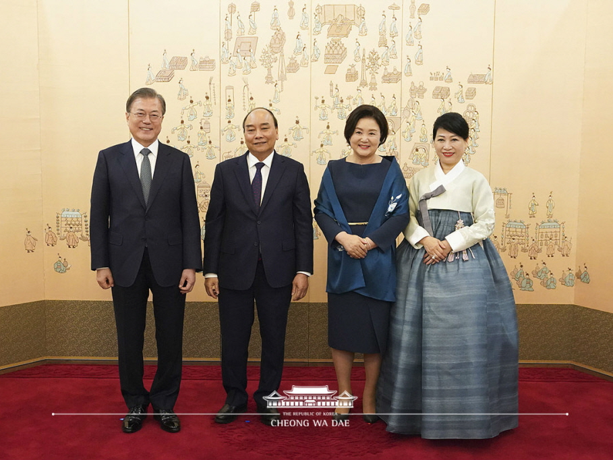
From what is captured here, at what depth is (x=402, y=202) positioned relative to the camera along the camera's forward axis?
115 inches

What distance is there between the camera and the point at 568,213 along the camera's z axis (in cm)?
396

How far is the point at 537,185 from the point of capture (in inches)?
156

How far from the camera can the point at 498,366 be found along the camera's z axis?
284 centimetres

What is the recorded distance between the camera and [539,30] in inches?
151

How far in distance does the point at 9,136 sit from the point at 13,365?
5.56ft

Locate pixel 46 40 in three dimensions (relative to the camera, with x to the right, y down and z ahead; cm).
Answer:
(-193, -141, 388)

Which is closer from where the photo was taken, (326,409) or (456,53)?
(326,409)

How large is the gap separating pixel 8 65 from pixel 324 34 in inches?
91.2

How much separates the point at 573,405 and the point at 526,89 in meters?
2.26

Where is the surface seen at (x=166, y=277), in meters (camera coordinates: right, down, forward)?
(-0.78, 0.27, 2.91)

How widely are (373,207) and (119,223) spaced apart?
1.43m

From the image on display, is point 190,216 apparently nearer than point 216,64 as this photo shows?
Yes

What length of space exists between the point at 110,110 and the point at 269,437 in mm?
2632

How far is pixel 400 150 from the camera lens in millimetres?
3948

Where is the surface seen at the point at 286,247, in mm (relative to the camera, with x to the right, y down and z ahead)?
(-117, 104, 3015)

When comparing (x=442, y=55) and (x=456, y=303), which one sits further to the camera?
(x=442, y=55)

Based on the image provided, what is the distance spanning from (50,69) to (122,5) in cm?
71

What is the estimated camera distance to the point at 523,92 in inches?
153

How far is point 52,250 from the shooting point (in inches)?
158

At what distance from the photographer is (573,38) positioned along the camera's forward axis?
384 cm
